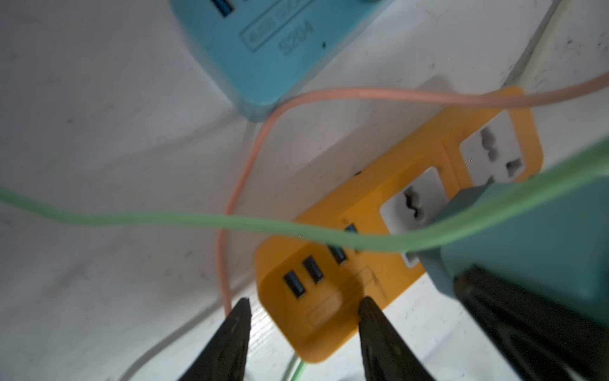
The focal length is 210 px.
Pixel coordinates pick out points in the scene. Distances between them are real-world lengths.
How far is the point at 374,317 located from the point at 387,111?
0.096 m

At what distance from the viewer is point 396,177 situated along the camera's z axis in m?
0.093

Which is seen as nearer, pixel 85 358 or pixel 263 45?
pixel 263 45

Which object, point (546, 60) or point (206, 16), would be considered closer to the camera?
point (206, 16)

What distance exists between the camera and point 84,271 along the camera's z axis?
0.305 ft

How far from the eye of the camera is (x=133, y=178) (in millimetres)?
94

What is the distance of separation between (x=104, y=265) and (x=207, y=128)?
0.073m

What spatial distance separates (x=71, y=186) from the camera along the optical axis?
0.089m

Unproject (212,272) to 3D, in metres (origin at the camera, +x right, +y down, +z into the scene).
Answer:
(-0.045, 0.040, 0.106)

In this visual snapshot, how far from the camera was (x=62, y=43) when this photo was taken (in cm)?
8.4

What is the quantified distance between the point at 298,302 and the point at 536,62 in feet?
0.685

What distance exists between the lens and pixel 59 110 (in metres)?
0.085

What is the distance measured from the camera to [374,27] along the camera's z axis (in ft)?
0.371

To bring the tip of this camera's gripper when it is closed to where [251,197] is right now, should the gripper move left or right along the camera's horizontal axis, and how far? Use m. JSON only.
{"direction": "left", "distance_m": 0.026}

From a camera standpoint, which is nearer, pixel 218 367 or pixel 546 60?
pixel 218 367

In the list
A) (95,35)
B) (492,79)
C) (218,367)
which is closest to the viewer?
(218,367)

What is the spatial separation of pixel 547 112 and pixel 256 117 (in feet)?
0.664

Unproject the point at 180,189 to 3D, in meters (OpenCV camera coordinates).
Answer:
(-0.057, 0.001, 0.099)

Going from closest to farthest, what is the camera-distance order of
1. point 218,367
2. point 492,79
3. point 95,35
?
point 218,367
point 95,35
point 492,79

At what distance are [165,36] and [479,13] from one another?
17.4 centimetres

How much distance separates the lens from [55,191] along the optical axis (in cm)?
8.8

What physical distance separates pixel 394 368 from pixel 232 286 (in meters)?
0.079

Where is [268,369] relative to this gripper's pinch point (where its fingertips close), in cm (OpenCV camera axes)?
(-1.9, 4.5, 2.3)

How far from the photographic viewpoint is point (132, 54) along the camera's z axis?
0.293 ft

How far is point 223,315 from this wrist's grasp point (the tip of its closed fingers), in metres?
0.045

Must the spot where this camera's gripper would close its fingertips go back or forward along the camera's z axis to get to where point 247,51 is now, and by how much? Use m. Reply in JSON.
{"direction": "back", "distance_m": 0.022}

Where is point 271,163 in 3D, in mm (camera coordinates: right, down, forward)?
(-16, -11, 107)
